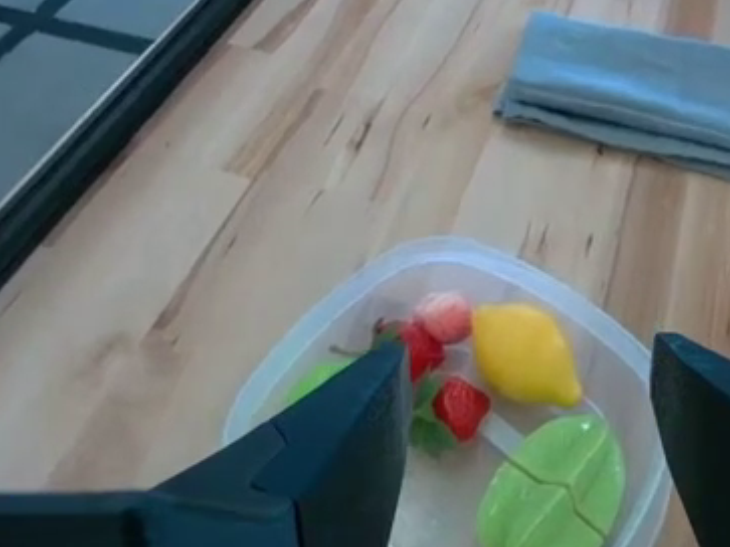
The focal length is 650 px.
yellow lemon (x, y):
(525,352)
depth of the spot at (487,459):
302 mm
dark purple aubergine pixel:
not in the image
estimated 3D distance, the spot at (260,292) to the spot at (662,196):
248 mm
